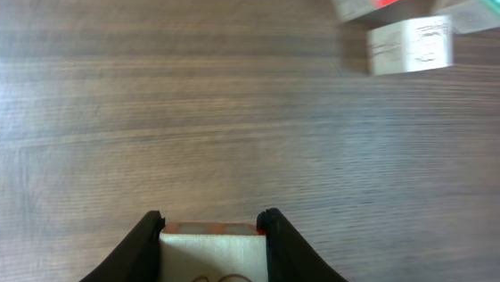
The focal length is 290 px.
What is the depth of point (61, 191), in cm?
16.3
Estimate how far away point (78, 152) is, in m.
0.16
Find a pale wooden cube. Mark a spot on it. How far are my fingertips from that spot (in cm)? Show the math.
Where the fingertips would meet: pixel (213, 226), depth: about 9.5 cm
Pale wooden cube: pixel (409, 43), depth: about 16.6 cm
Forward = object depth - fingertip depth = 16.6 - 9.5 = 7.1 cm
Right of the fingertips: about 11.3 cm
Down from the fingertips: about -8.0 cm
Straight-line distance = sqrt(forward^2 + right^2 + down^2) = sqrt(7.1^2 + 11.3^2 + (-8.0)^2) = 15.6 cm
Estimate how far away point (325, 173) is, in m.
0.20
